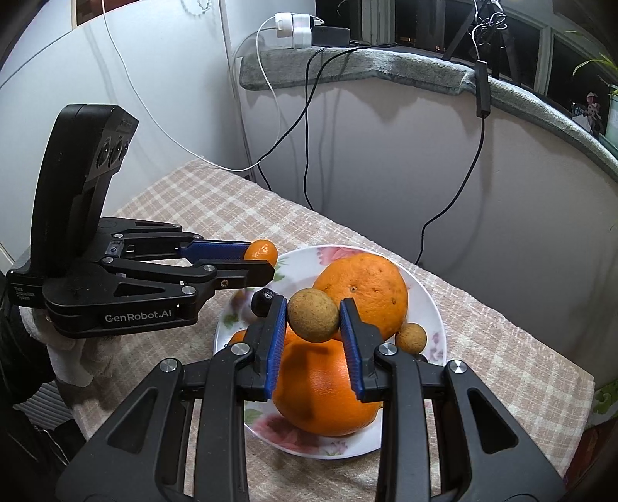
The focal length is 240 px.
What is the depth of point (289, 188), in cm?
55.5
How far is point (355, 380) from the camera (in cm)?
7.1
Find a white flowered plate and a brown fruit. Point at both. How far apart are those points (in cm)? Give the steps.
White flowered plate: pixel (297, 269), depth ≈ 21.4 cm
Brown fruit: pixel (312, 311), depth ≈ 10.9 cm
Gap in the image plane ≈ 1.6 cm
Depth gap = 21.4 - 10.9 = 10.5 cm
Distance = √(gap in the image plane² + depth gap²) = √(1.6² + 10.5²) = 10.6 cm
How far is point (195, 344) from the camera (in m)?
0.192
